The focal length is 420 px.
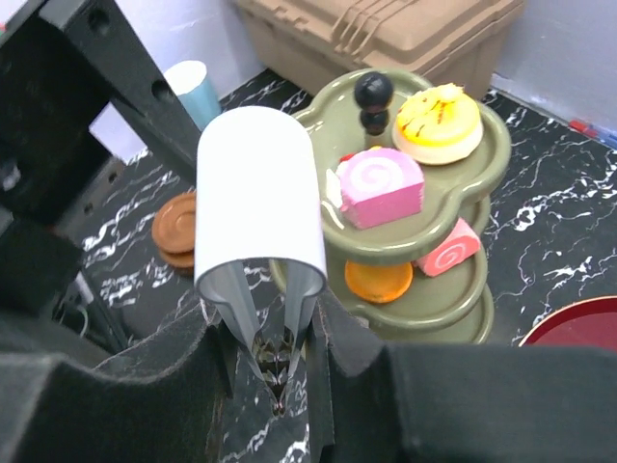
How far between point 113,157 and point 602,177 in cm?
63.7

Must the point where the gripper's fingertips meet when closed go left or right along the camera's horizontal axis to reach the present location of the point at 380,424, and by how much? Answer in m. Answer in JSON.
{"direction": "right", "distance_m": 0.020}

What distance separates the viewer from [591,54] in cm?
58.9

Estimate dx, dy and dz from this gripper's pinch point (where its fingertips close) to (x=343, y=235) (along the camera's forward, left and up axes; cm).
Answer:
(16.3, -3.9, 1.6)

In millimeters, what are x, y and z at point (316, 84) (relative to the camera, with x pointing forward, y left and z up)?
(715, -13, 250)

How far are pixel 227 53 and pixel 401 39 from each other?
454 millimetres

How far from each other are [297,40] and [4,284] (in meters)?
0.590

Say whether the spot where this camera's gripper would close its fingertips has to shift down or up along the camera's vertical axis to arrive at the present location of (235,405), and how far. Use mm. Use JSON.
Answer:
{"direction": "down", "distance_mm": 193}

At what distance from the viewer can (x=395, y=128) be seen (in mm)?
345

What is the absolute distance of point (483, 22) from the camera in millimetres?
528

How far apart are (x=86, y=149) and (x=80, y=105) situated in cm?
3.5

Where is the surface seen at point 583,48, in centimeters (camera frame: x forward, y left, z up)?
(59.2, -38.3, 25.4)

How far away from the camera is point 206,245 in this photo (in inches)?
4.31

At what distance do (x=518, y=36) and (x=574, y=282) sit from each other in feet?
1.286

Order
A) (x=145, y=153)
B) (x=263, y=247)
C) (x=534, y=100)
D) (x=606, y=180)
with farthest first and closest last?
1. (x=145, y=153)
2. (x=534, y=100)
3. (x=606, y=180)
4. (x=263, y=247)

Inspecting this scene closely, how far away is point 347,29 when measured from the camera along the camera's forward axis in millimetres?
528

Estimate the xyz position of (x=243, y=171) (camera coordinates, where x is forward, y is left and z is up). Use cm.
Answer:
(11.7, 1.8, 1.7)

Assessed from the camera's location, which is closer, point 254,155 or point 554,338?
point 254,155

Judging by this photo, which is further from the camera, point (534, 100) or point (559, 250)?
point (534, 100)

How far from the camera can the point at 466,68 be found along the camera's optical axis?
0.591 m

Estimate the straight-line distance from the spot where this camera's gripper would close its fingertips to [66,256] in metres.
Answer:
0.112

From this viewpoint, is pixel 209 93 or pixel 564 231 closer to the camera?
pixel 564 231

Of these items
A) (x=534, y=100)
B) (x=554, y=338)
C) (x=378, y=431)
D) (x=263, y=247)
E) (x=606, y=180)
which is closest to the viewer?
(x=378, y=431)

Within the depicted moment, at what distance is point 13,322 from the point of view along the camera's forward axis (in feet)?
0.508

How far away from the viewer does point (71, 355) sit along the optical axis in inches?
6.40

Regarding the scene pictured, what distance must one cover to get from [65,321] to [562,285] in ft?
2.099

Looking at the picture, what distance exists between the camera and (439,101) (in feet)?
1.101
